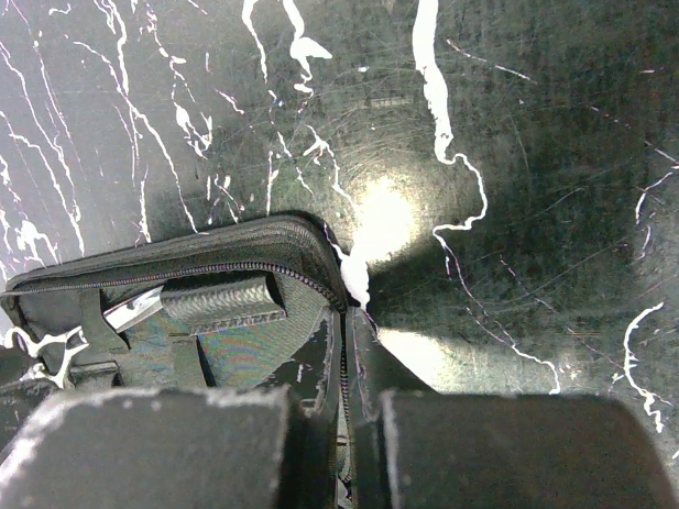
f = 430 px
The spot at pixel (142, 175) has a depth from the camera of 17.8 centimetres.
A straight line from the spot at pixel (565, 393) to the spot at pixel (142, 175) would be 17.5 centimetres long.
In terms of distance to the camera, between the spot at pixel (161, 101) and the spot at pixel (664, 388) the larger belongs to the spot at pixel (161, 101).
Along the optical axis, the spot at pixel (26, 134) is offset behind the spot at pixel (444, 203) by 7.7 centimetres.
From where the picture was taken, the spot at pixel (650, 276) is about 10.8 centimetres away.
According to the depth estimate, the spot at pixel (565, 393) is 13.0 centimetres from the camera.
